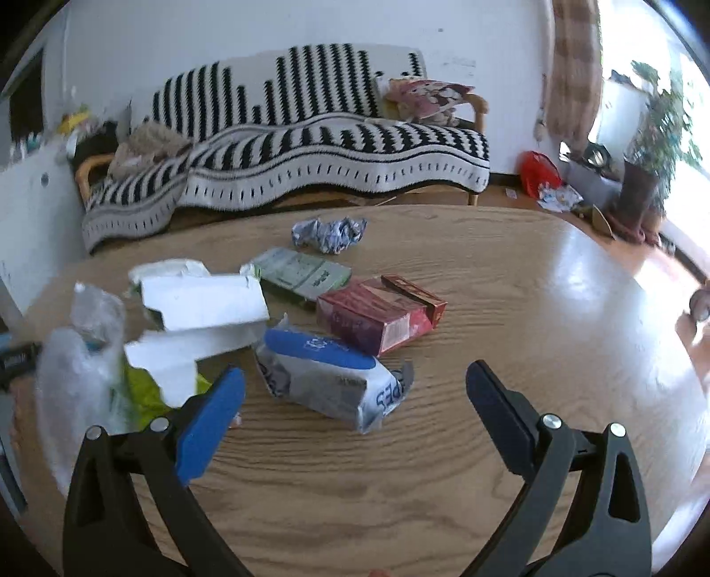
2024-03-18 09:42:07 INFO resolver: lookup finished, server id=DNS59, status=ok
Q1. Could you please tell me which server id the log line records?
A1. The log line records the server id DNS59.

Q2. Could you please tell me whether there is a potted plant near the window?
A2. Yes, there is a potted plant near the window.

Q3. please estimate depth for the green pack at (302,273)
Reply in plain English.
A3. Approximately 10.2 inches.

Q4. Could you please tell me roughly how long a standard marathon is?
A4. About 42.2 kilometres.

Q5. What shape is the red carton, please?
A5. A rectangular box.

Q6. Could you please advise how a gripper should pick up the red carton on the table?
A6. Grip its sides gently, without crushing it.

Q7. Determine whether pixel (558,140) or the red carton at (376,315) is closer to the camera. Reply in plain English.
A7. the red carton at (376,315)

